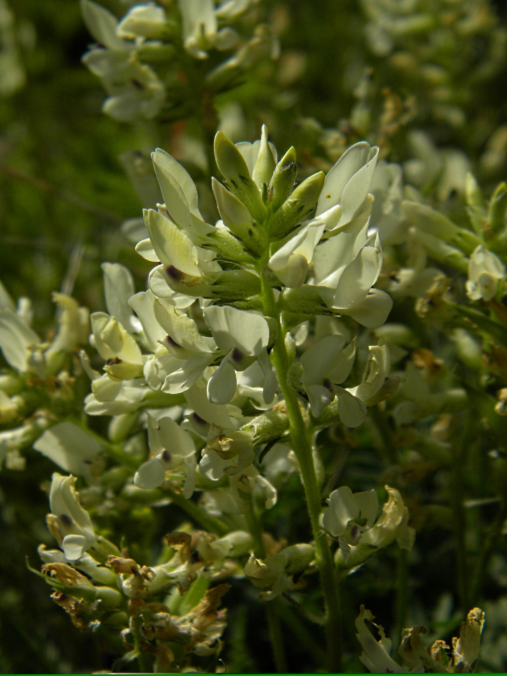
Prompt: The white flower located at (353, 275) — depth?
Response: about 127 millimeters

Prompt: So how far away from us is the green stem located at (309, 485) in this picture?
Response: about 136 millimeters

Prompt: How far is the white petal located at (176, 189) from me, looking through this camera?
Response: about 127 millimeters

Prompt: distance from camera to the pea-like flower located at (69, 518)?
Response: about 144 millimeters

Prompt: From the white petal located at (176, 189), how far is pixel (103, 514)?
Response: about 62 millimeters

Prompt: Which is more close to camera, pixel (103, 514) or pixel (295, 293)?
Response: pixel (295, 293)

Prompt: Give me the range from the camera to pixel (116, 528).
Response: about 169 millimeters

